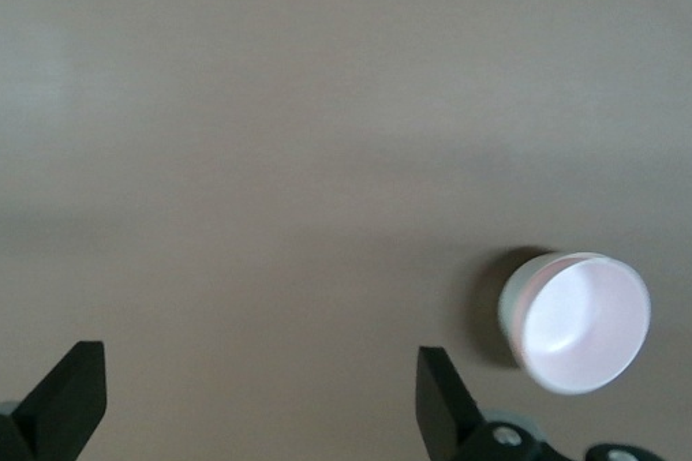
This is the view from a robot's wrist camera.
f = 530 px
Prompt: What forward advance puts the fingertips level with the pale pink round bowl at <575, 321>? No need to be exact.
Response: 31 centimeters

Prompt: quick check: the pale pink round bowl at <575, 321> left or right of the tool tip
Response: right

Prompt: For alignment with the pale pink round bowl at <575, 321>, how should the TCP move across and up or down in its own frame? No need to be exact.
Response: right: 27 centimeters and down: 10 centimeters

